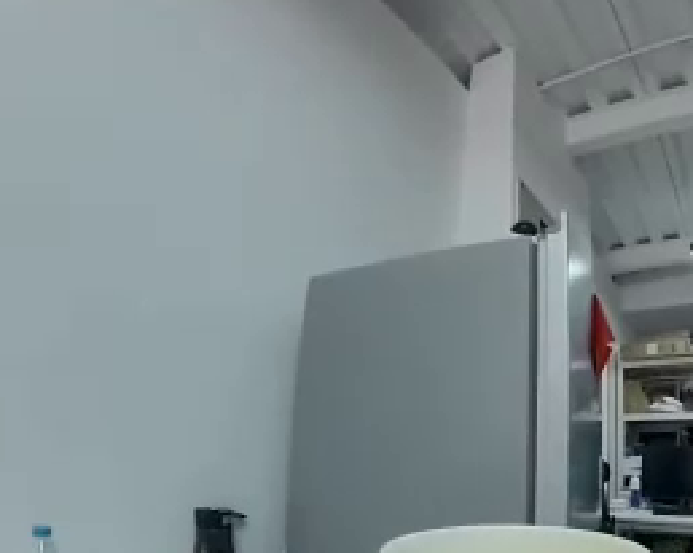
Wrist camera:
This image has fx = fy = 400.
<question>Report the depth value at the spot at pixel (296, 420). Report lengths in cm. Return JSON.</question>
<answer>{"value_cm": 77.5}</answer>
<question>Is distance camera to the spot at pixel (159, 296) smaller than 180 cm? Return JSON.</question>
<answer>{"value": true}</answer>
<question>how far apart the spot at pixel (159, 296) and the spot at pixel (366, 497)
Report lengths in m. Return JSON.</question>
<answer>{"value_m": 0.538}</answer>
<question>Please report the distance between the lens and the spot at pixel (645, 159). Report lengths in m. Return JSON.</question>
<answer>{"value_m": 2.036}</answer>
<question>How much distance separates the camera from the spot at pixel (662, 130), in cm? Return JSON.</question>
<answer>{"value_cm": 161.7}</answer>
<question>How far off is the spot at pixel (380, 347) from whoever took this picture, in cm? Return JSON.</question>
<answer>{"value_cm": 70.4}</answer>
